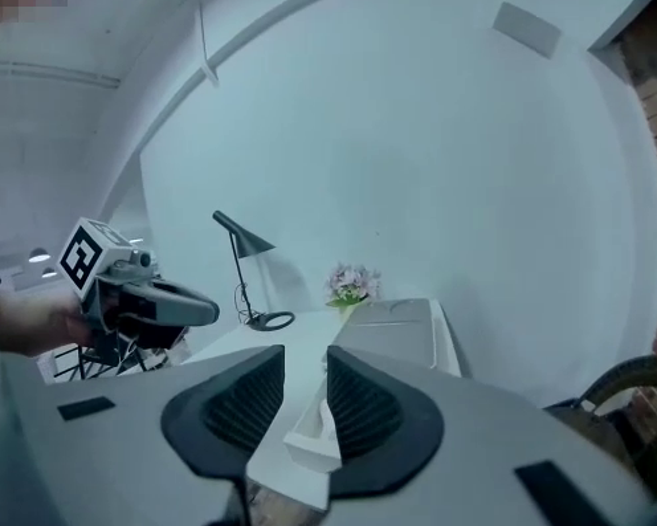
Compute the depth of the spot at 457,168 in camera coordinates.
544 millimeters
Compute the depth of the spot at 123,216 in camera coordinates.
2761 millimeters
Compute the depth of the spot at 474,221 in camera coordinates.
564 millimeters
